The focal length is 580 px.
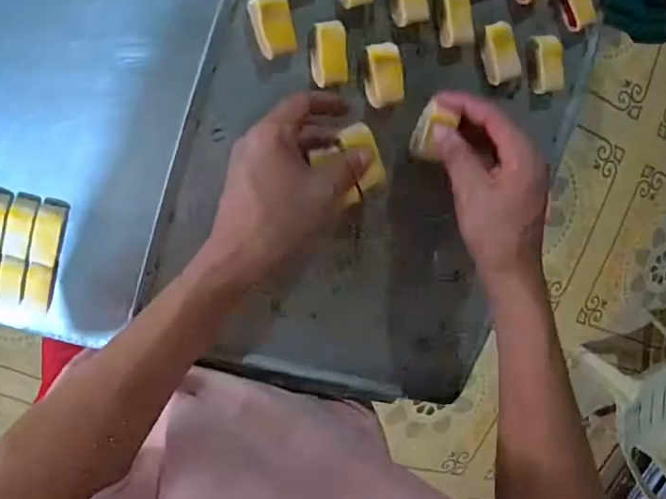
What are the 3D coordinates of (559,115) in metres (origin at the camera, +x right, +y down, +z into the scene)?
(0.209, -0.120, 0.490)

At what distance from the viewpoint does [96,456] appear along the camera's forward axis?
0.305 meters

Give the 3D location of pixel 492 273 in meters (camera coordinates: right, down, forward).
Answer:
(0.113, 0.017, 0.400)

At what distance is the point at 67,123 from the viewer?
1.395 feet

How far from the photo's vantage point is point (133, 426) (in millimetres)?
330

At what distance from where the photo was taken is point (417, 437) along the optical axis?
5.173 ft

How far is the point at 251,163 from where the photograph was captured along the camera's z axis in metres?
0.374

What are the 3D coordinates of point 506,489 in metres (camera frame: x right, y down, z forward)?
(0.131, 0.175, 0.387)

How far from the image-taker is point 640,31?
0.801 metres

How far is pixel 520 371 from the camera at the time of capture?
15.36 inches

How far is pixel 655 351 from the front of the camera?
1622mm

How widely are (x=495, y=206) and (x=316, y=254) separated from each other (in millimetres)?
168

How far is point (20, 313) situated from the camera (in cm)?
45.3
